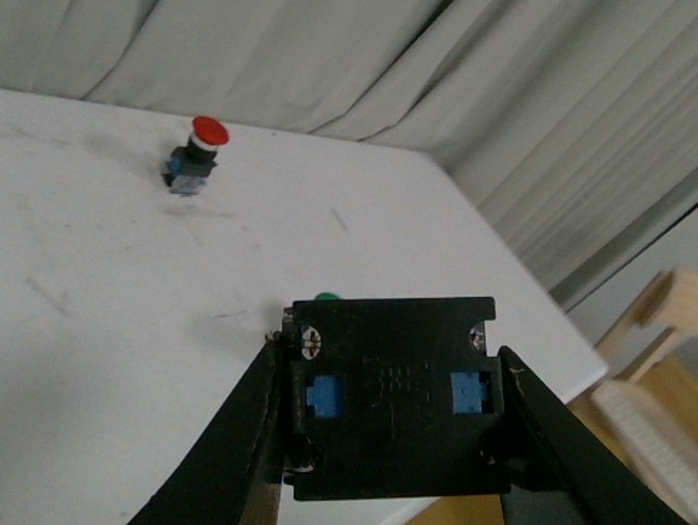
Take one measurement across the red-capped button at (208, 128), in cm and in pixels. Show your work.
True span: about 3.4 cm
Opposite edges: (196, 116), (222, 143)
Span in pixels = sqrt((222 - 196)^2 + (143 - 116)^2) = 37 px
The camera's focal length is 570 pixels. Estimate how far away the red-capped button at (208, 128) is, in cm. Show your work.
Depth = focal length * true span / span in pixels = 570 * 3.4 / 37 = 52.4 cm
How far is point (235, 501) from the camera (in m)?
0.06
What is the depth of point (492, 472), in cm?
8.3
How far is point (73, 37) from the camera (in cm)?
49.7
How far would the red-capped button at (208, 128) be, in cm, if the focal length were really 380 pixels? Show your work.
Depth = focal length * true span / span in pixels = 380 * 3.4 / 37 = 34.9 cm
